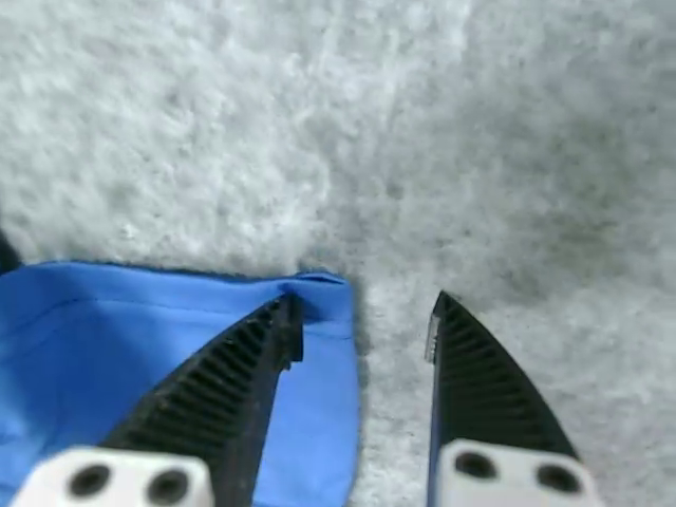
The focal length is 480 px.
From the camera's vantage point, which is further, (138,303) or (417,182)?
(138,303)

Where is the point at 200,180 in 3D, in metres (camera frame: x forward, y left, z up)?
(0.107, 0.029, 0.015)

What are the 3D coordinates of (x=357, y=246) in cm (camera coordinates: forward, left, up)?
(11.4, -0.6, 0.0)

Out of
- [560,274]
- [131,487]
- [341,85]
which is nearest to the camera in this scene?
[131,487]

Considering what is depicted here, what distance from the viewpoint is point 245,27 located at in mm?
87

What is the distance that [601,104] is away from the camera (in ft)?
0.298

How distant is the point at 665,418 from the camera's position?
0.147 meters

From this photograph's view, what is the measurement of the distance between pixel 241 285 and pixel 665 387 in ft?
0.408

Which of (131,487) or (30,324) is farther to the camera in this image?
(30,324)

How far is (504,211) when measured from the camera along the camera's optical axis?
4.17 inches

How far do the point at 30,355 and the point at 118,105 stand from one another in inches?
3.26

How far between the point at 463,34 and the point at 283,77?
0.110ft

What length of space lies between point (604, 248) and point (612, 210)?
0.034 feet

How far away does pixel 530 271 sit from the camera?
0.378ft

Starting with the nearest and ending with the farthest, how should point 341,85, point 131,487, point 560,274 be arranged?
1. point 131,487
2. point 341,85
3. point 560,274

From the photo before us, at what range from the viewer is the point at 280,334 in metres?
0.115

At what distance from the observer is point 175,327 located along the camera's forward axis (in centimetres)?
13.7

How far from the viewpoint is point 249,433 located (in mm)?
93

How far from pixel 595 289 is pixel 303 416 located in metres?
0.092

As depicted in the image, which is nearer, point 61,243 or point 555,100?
point 555,100

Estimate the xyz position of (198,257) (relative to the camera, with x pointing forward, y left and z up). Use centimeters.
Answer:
(12.0, 3.4, -0.3)

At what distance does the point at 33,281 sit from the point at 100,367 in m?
0.033

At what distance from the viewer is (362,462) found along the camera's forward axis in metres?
0.171
